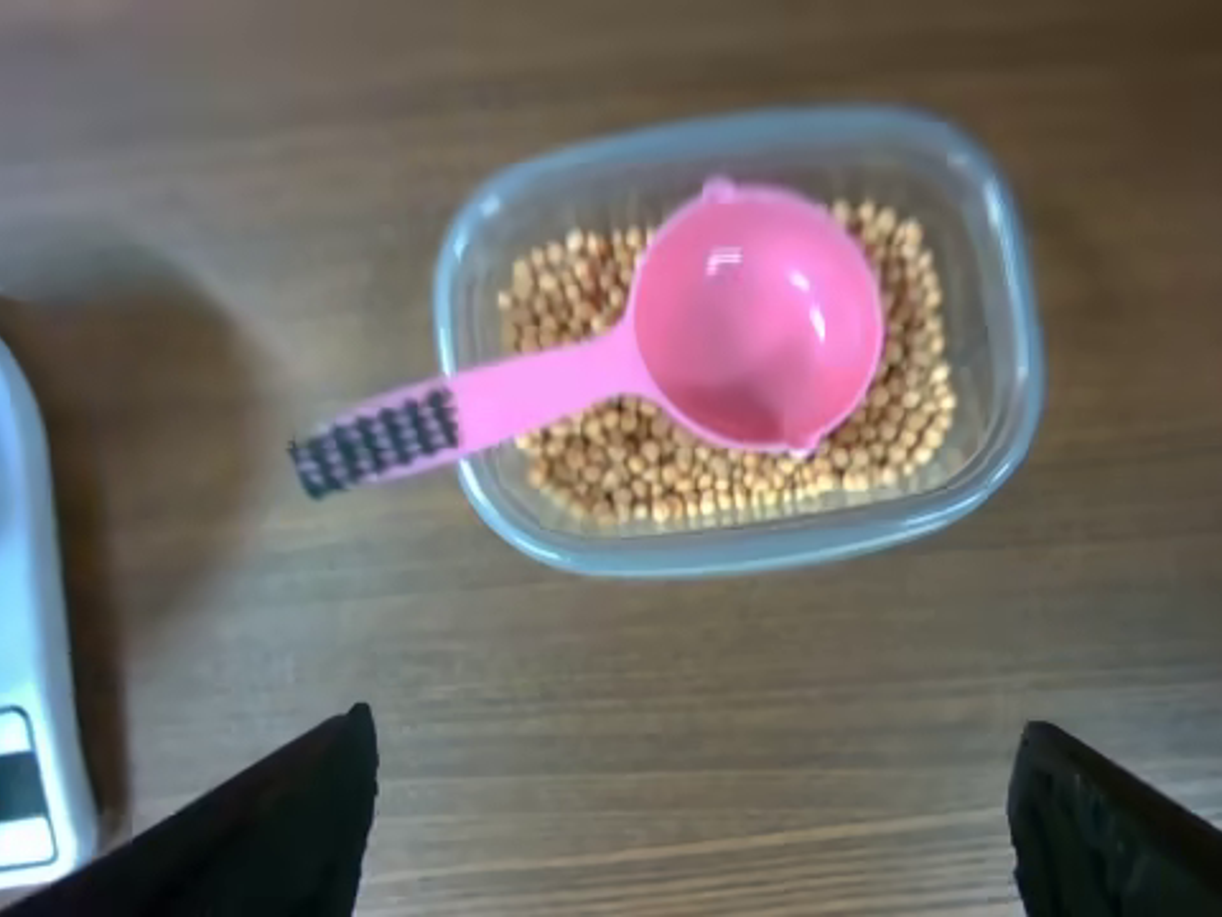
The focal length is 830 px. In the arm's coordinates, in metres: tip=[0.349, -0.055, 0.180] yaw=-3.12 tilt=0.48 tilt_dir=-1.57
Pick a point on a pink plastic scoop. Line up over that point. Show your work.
Pink plastic scoop: pixel (744, 342)
Going straight down, the gripper lands at: (689, 583)
Error right in the image ≈ 0.017 m
Error up in the image ≈ 0.080 m
Image right, in the arm's axes = (cos(yaw), sin(yaw)) = (cos(-3.12), sin(-3.12)) = (-1.000, -0.022)
Image up, in the arm's axes = (-sin(yaw), cos(yaw)) = (0.022, -1.000)
Move = error right · image right + error up · image up = 0.017 · (-1.000, -0.022) + 0.080 · (0.022, -1.000) = (-0.015, -0.080) m
New position = tip + move = (0.349, -0.055) + (-0.015, -0.080) = (0.334, -0.135) m
Length of the move = √((-0.015)² + (-0.080)²) = 0.081 m
Lined up before moving (within 0.02 m)? 0.081 ≥ 0.02, so no
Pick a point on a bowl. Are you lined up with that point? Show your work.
Bowl: pixel (892, 156)
Going straight down, the gripper lands at: (689, 583)
Error right in the image ≈ 0.056 m
Error up in the image ≈ 0.126 m
Image right, in the arm's axes = (cos(yaw), sin(yaw)) = (cos(-3.12), sin(-3.12)) = (-1.000, -0.022)
Image up, in the arm's axes = (-sin(yaw), cos(yaw)) = (0.022, -1.000)
Move = error right · image right + error up · image up = 0.056 · (-1.000, -0.022) + 0.126 · (0.022, -1.000) = (-0.053, -0.127) m
New position = tip + move = (0.349, -0.055) + (-0.053, -0.127) = (0.296, -0.182) m
Length of the move = √((-0.053)² + (-0.127)²) = 0.138 m
Lined up (within 0.02 m)? 0.138 ≥ 0.02, so no
